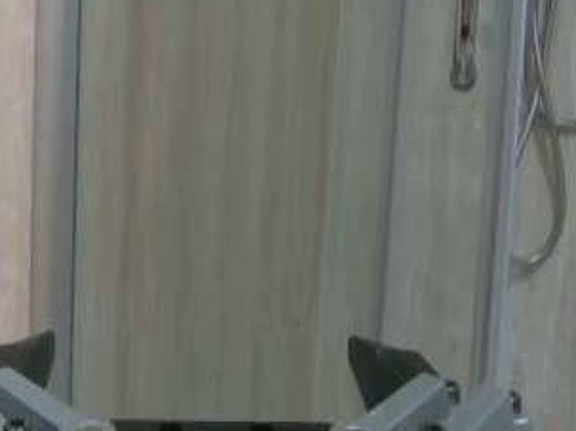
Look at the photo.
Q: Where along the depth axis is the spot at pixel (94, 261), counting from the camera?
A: 67.7 cm
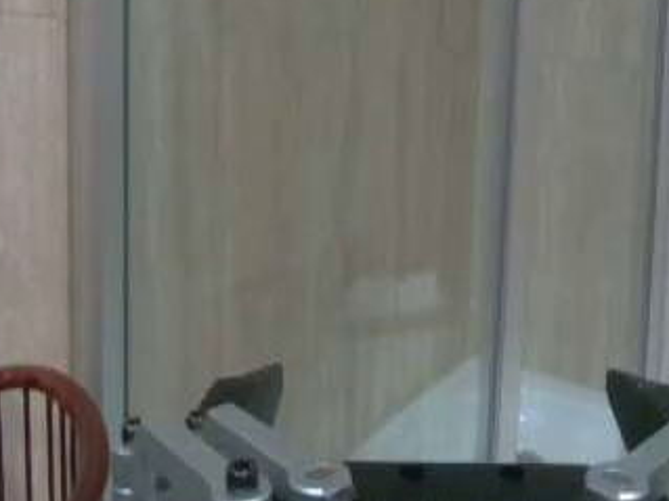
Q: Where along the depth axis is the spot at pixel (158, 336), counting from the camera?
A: 52.3 cm
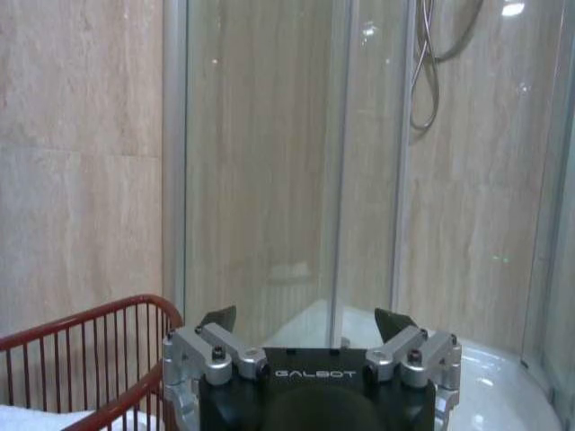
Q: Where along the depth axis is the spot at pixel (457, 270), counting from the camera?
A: 101.0 cm
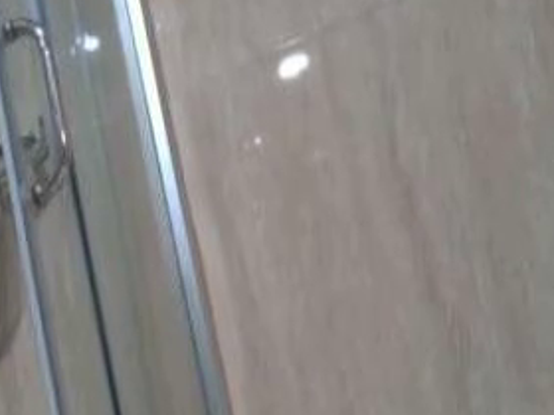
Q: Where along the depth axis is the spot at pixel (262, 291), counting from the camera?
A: 96.6 cm
